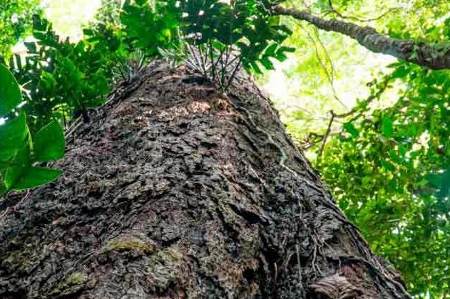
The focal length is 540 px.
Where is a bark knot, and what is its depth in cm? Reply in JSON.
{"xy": [334, 287], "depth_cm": 117.7}
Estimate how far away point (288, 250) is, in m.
1.31
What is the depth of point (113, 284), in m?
1.00
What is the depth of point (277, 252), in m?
1.29
